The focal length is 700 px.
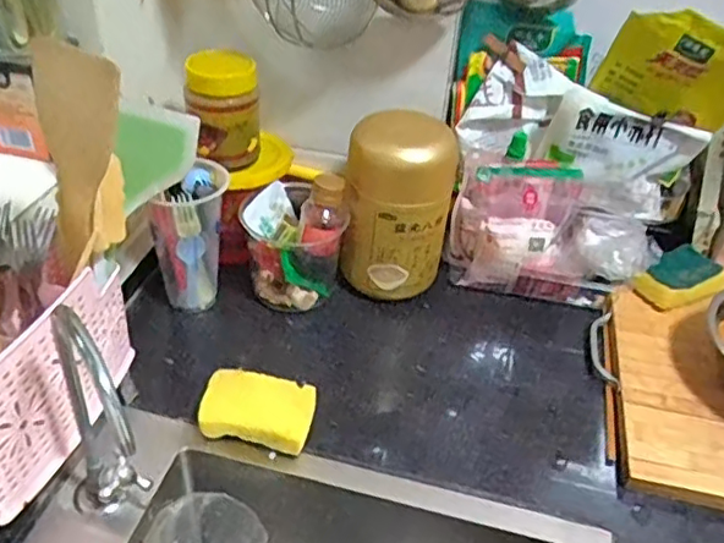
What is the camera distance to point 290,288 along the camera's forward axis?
0.739 metres

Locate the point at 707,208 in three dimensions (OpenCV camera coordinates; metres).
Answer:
(0.393, -0.072, 0.796)

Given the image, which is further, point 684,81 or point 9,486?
point 684,81

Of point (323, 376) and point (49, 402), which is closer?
point (49, 402)

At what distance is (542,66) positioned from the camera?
73.2 centimetres

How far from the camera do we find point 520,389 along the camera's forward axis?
66.6cm

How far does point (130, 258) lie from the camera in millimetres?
714

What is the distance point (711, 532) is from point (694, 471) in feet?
0.161

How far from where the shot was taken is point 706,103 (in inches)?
27.00

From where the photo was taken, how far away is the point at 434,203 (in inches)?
27.37

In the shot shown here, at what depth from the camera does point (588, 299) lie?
765 mm

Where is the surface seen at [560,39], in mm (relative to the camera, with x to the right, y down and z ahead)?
(211, -245, 742)

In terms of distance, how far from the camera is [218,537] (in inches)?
23.46

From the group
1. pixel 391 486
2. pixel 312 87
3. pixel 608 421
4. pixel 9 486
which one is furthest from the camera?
pixel 312 87

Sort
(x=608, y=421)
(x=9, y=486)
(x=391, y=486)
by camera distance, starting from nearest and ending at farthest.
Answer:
(x=9, y=486)
(x=391, y=486)
(x=608, y=421)

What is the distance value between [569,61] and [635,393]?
0.342 meters

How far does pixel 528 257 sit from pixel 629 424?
0.199 meters

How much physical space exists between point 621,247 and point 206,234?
415 millimetres

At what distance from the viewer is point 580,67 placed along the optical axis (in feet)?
2.353

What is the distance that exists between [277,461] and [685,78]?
0.514 metres

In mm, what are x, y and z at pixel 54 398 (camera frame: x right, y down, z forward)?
(-231, 95, 526)

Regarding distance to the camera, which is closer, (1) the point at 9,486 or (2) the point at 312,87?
(1) the point at 9,486

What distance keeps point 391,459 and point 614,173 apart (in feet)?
1.188
